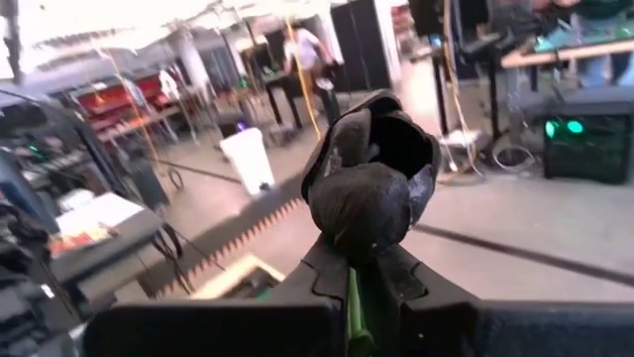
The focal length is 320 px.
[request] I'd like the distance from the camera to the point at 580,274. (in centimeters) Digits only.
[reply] 166.7
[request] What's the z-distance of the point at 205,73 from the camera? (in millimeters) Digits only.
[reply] 5424
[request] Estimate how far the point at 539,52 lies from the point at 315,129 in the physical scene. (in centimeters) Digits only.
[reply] 339.3
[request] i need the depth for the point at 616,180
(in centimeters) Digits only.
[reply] 221.0
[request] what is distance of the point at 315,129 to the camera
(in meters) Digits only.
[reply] 5.296
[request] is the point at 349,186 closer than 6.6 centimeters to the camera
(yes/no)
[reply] No.
